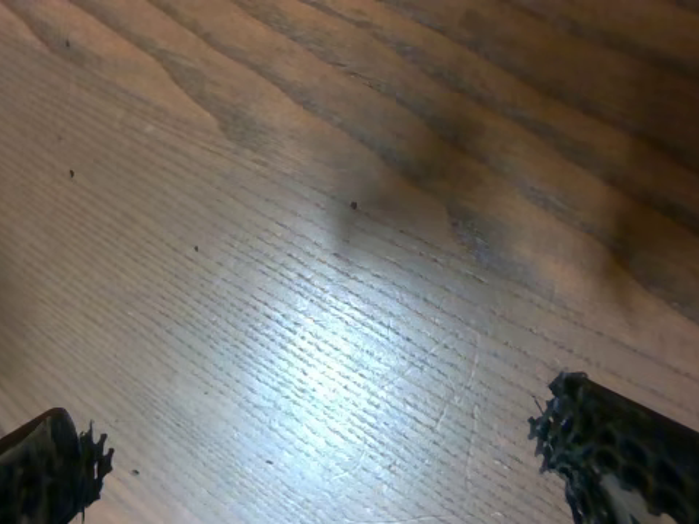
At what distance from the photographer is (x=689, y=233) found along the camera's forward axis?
12.2 centimetres

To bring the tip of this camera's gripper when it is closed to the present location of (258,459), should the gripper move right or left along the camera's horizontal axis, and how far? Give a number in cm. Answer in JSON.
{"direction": "left", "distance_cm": 2.4}

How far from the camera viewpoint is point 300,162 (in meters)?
0.147

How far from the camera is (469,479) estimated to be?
0.504ft

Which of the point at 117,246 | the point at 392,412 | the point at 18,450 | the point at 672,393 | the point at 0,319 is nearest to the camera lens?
the point at 18,450

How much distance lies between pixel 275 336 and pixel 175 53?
4.02 inches

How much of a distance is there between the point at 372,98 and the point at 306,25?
0.029 m

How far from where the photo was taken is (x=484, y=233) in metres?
0.136

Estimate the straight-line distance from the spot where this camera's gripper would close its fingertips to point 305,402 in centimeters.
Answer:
7.3

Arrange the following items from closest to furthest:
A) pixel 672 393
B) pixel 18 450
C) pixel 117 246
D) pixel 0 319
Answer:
1. pixel 18 450
2. pixel 672 393
3. pixel 117 246
4. pixel 0 319

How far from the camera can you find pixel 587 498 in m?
0.089

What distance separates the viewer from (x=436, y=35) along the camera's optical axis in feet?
0.421

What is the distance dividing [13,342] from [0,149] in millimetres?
91

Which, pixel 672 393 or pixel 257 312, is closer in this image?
pixel 672 393

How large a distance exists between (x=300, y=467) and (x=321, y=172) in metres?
0.107

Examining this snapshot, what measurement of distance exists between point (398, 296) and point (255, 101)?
0.249ft

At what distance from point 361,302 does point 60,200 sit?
131mm

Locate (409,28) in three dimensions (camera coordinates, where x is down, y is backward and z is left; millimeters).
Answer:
(-63, -130, -16)

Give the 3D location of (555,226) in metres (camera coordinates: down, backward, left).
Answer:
(-0.009, -0.131, -0.054)

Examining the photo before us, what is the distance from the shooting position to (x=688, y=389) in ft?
0.426

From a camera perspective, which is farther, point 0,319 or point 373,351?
point 0,319

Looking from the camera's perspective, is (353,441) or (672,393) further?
(353,441)

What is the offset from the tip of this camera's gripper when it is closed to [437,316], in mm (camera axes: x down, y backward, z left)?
(-18, -51, -36)

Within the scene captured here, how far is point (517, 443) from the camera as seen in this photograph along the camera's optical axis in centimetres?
14.6

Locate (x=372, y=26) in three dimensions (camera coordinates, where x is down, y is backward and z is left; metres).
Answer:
(-0.066, -0.132, -0.006)

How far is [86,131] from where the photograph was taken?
169 mm

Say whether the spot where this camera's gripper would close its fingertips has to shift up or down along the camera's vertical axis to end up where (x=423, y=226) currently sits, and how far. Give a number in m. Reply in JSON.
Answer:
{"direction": "up", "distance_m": 0.045}
